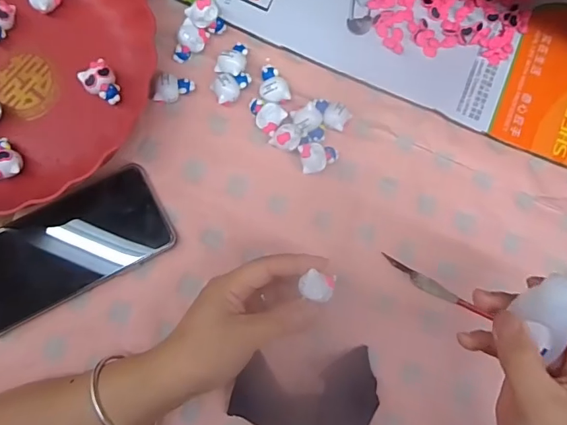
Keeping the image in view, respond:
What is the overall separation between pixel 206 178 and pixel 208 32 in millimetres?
127

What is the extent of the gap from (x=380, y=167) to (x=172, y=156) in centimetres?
18.1

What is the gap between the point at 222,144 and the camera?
1.285 ft

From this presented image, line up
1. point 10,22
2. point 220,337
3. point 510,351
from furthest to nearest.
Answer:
point 10,22 > point 220,337 > point 510,351

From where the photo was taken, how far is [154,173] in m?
0.378

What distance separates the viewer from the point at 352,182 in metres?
0.392

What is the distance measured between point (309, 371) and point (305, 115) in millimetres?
212

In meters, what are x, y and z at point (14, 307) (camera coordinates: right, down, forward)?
(-0.205, 0.073, 0.336)

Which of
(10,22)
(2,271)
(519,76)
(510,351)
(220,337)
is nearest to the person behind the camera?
(510,351)

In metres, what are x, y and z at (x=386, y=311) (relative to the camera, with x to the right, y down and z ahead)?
(0.087, 0.084, 0.388)

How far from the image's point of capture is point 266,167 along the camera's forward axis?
38.8 centimetres

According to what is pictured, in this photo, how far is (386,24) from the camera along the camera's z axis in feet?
1.330

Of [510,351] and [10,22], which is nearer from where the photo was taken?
[510,351]

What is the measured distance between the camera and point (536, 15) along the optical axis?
1.398ft

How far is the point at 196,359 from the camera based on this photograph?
0.293 m

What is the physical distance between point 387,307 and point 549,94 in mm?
242

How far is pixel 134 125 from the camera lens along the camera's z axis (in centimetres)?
38.3

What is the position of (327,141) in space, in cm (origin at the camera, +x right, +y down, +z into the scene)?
(3.8, -6.2, 39.4)

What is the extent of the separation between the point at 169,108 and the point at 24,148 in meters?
0.123

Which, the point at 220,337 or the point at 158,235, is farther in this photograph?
the point at 158,235

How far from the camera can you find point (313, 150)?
38.0cm

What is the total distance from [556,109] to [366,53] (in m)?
0.179

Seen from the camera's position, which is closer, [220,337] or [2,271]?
[220,337]
